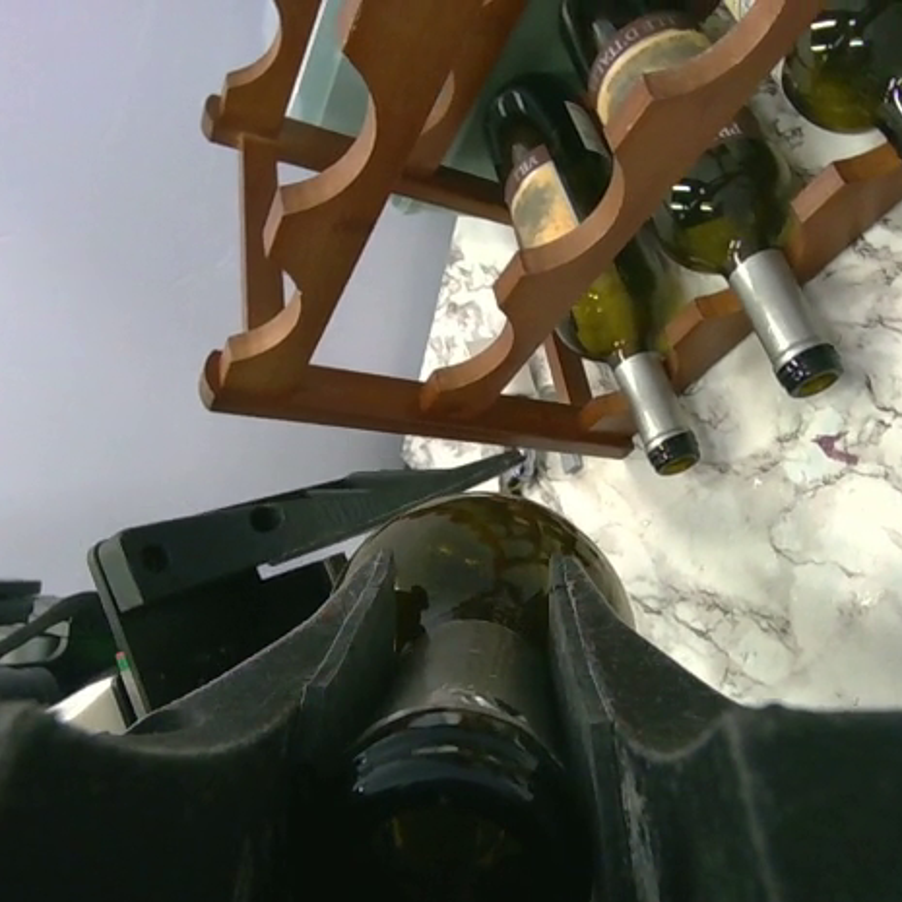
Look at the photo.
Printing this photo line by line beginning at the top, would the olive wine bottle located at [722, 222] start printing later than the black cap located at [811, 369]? no
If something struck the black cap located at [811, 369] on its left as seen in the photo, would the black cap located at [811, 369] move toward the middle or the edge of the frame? the edge
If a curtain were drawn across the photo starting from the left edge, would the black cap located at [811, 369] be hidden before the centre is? no
